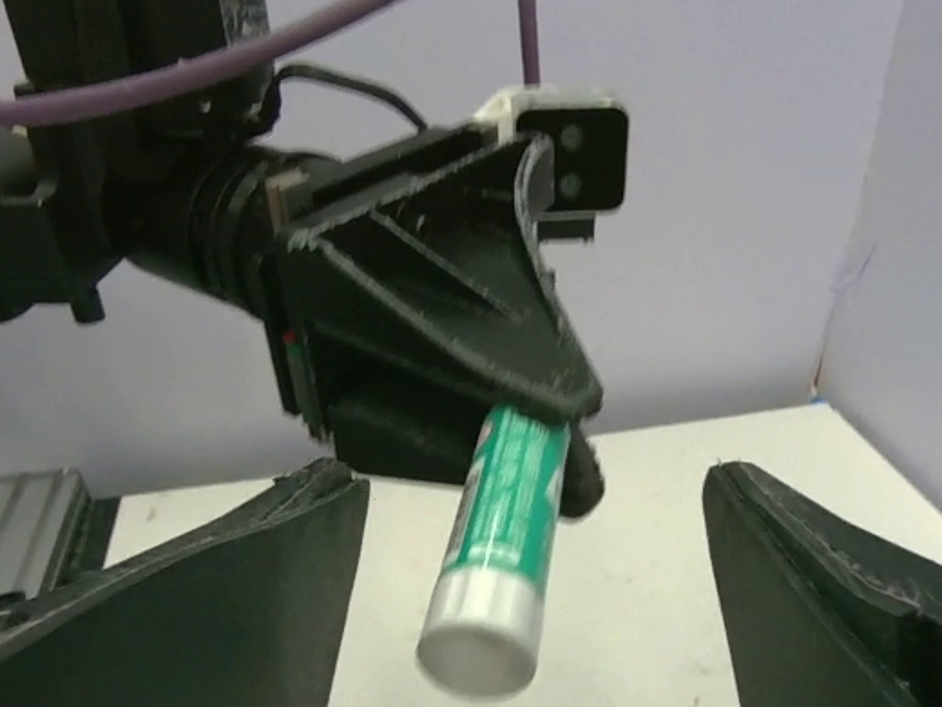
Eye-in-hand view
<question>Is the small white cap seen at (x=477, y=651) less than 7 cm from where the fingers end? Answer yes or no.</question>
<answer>Yes</answer>
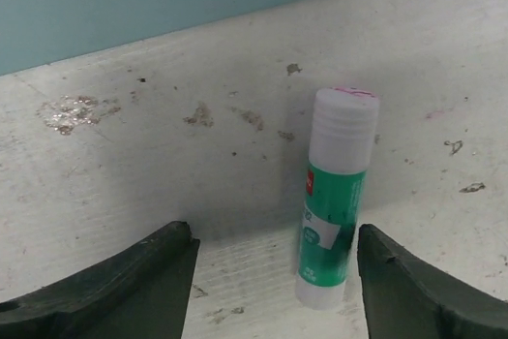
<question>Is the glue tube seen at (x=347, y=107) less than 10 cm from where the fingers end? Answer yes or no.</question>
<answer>Yes</answer>
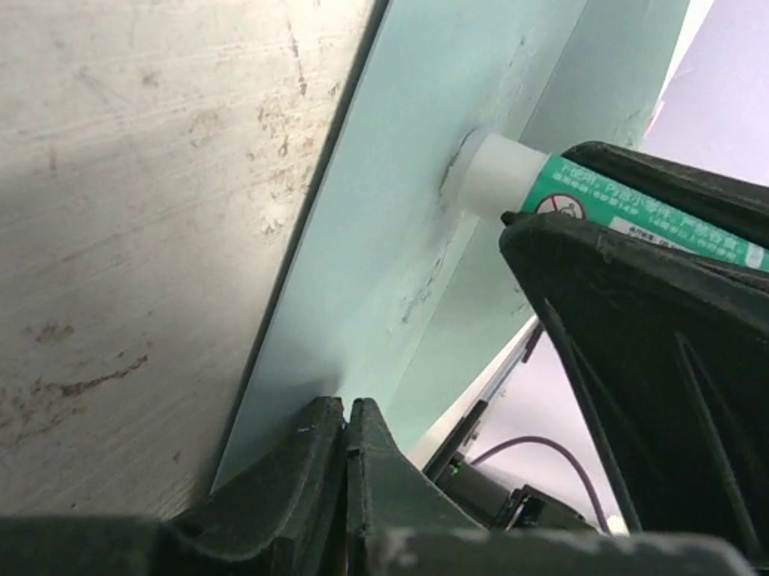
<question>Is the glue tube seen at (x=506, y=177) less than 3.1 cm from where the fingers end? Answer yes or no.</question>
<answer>No</answer>
